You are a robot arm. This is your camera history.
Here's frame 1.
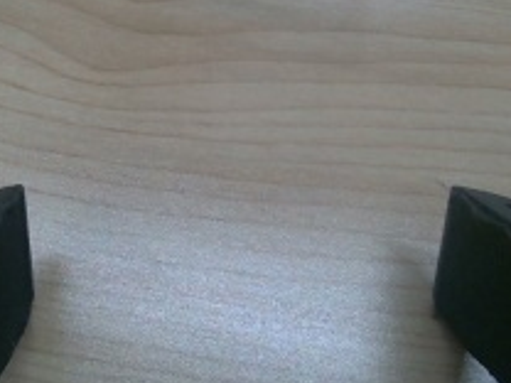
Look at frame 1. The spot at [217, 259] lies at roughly one hundred seven millimetres from the camera.
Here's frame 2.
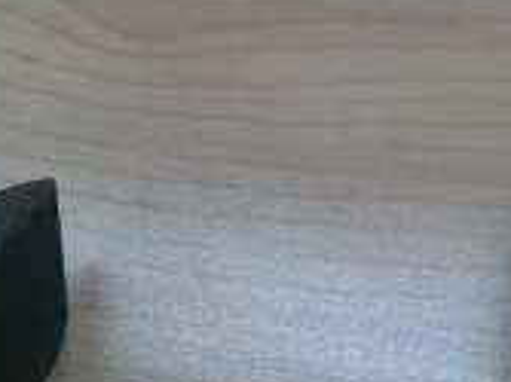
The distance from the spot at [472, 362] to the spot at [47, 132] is eighty-one millimetres.
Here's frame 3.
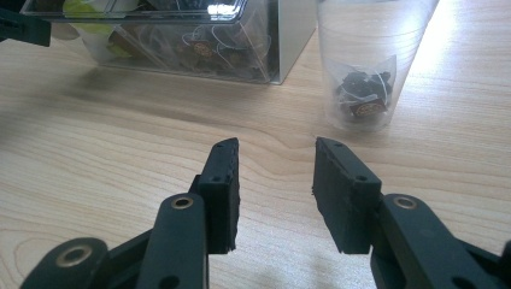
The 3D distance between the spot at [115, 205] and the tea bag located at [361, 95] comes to one hundred seventy-nine millimetres.
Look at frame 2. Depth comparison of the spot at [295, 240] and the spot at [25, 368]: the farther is the spot at [295, 240].
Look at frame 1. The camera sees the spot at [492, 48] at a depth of one hundred forty-one millimetres.
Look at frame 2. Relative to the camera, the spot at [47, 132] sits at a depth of one hundred nineteen millimetres.
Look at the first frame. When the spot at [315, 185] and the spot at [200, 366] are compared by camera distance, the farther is the spot at [315, 185].
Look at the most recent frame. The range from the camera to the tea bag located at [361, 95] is one hundred sixty-five millimetres.
